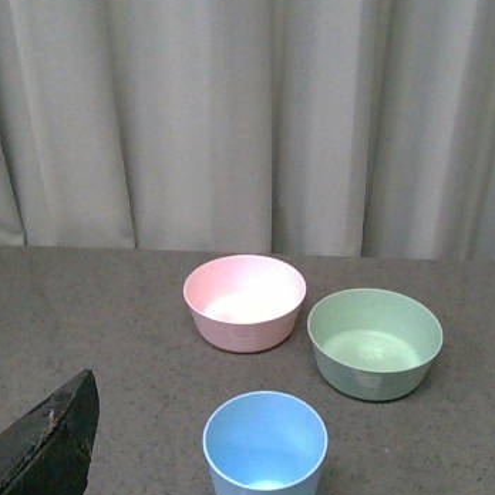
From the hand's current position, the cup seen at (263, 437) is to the left.
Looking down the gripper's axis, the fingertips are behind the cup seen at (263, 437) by 0.203 m.
